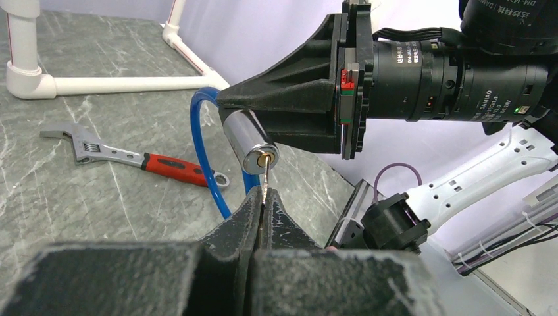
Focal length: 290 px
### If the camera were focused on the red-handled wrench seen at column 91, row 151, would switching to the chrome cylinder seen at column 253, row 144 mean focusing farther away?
no

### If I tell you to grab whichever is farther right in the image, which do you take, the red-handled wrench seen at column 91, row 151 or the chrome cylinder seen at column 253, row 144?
the chrome cylinder

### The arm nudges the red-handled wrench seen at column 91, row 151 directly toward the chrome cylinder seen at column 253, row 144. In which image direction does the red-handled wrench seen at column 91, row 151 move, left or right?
right

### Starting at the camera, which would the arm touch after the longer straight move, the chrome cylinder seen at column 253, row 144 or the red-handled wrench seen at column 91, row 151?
the red-handled wrench

